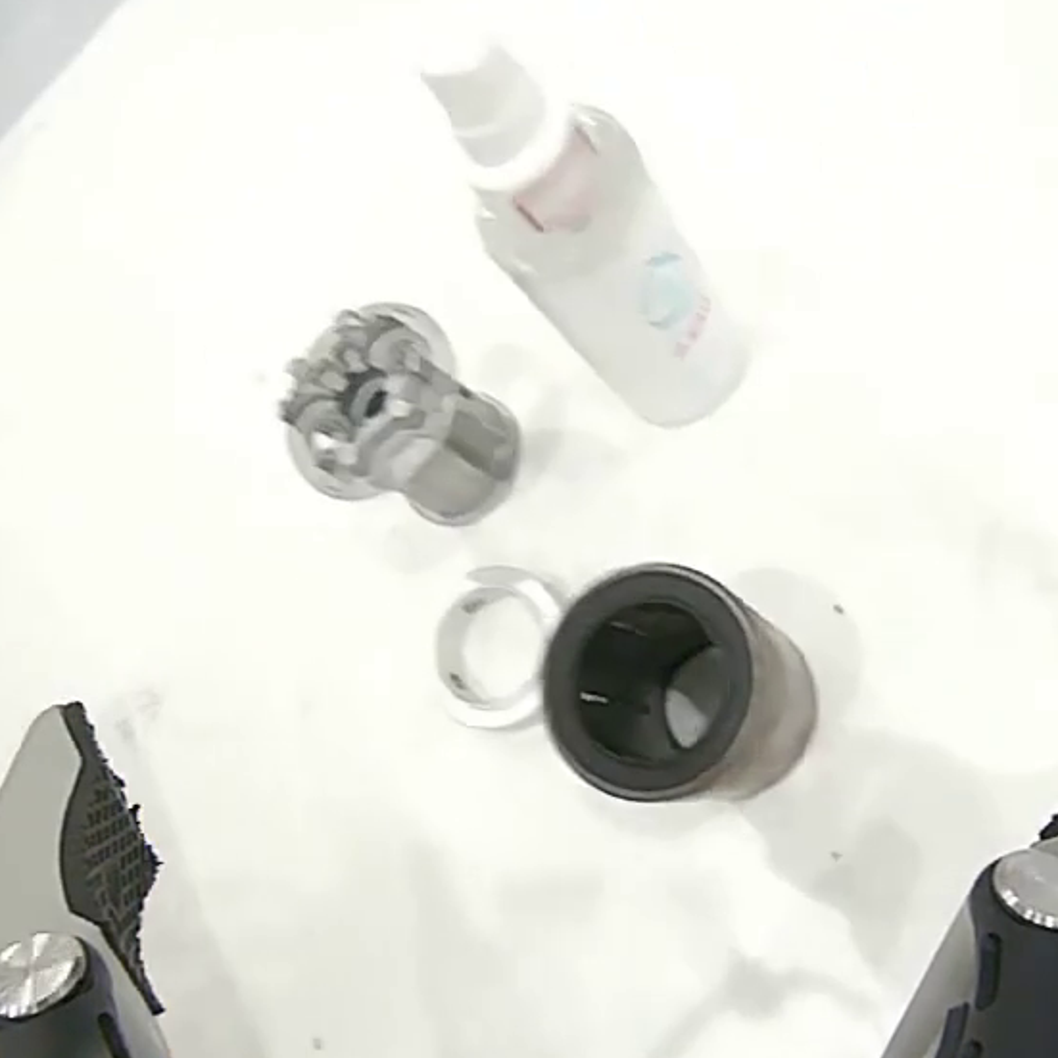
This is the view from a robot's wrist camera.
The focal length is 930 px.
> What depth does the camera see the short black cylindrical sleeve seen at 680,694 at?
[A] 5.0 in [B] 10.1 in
B
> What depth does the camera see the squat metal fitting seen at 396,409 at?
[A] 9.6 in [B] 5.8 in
A
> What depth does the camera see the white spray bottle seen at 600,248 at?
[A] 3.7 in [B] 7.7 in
B
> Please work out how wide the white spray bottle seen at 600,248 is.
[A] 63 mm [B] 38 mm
B
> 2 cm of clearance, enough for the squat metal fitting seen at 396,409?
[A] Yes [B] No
B
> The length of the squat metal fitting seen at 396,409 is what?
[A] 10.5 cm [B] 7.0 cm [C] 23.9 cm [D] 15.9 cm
B
